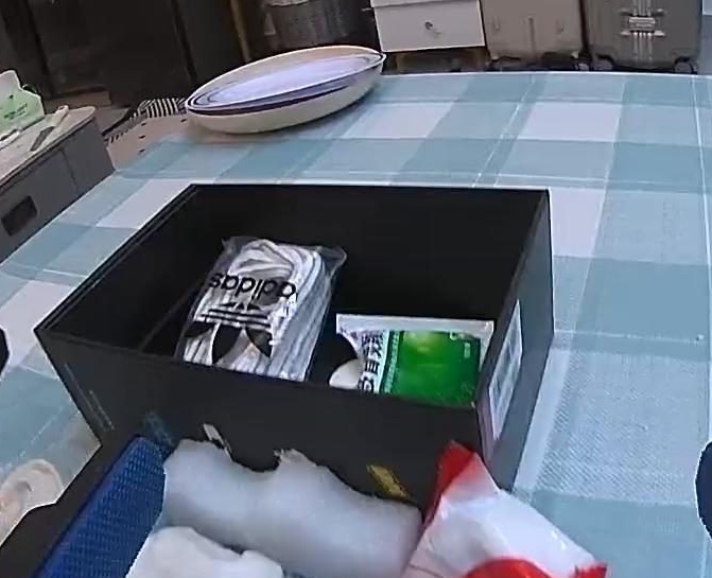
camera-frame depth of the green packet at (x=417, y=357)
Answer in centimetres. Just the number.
29.7
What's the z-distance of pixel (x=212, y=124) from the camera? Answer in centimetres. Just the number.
63.2
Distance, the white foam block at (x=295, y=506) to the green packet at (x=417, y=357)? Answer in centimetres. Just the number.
10.4
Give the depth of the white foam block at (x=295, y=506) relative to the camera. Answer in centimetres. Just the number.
21.6
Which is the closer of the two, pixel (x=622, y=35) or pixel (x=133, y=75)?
pixel (x=622, y=35)
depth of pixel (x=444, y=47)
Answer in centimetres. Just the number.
215.3
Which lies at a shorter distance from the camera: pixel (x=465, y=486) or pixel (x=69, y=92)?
pixel (x=465, y=486)
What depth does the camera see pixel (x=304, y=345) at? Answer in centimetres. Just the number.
31.4
